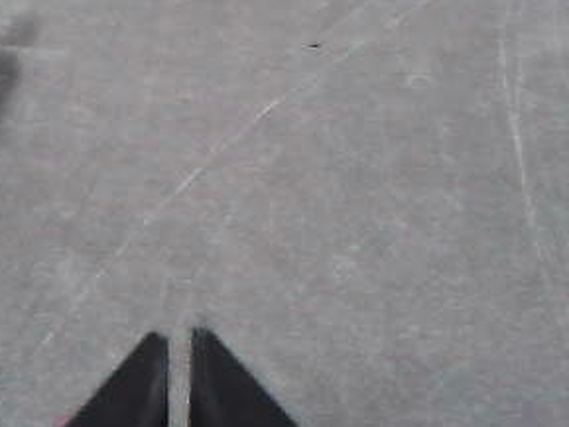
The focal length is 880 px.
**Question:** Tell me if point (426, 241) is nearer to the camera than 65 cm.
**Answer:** Yep.

